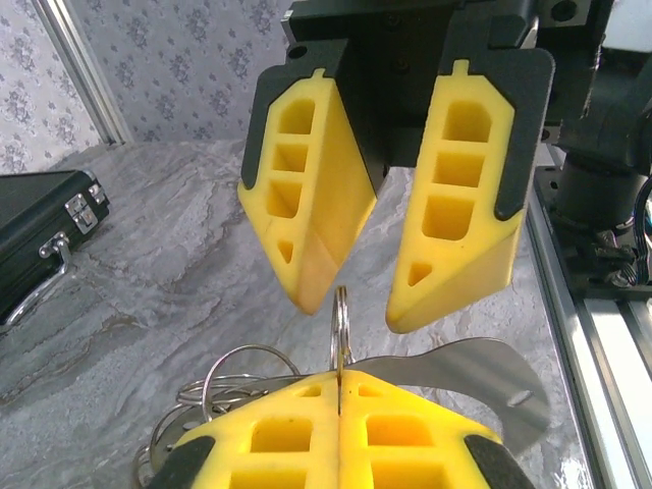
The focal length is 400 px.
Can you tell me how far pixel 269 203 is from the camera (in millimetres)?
112

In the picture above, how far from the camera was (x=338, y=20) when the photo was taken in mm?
116

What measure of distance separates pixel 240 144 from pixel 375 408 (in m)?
0.616

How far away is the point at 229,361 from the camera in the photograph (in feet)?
0.997

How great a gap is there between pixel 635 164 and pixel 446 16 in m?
0.264

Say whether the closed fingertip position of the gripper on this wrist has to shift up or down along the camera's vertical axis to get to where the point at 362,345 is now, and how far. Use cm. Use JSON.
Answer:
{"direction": "down", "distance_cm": 4.0}

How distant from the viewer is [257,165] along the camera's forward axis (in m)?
0.114

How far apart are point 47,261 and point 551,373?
0.463 m

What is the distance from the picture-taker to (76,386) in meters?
0.303

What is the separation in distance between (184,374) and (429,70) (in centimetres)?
27.2

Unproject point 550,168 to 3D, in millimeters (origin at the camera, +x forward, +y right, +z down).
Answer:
(439, 243, -85)

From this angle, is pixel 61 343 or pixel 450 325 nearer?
pixel 450 325

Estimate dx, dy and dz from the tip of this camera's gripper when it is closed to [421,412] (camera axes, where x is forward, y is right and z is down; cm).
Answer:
(-2.2, 1.5, -0.5)

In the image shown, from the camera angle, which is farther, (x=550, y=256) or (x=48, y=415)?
(x=550, y=256)

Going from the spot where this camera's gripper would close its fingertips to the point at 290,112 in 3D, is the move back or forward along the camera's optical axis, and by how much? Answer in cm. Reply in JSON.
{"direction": "forward", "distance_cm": 2.1}

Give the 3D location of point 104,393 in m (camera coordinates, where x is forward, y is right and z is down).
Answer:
(0.295, -0.169, 0.111)

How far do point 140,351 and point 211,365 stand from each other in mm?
67

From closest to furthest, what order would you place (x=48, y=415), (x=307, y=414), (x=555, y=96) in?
(x=307, y=414)
(x=555, y=96)
(x=48, y=415)

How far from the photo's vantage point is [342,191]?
0.123m

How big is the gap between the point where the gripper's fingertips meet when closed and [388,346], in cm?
21.0

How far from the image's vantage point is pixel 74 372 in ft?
1.032

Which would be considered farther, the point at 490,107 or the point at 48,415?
the point at 48,415

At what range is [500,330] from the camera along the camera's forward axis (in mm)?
294

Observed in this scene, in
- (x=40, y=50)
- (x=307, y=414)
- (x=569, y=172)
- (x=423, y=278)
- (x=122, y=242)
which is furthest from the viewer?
(x=40, y=50)

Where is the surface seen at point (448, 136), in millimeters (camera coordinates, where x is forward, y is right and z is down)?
(98, 29, -27)

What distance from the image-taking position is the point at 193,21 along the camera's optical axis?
648 millimetres

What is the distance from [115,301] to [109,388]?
10.3 centimetres
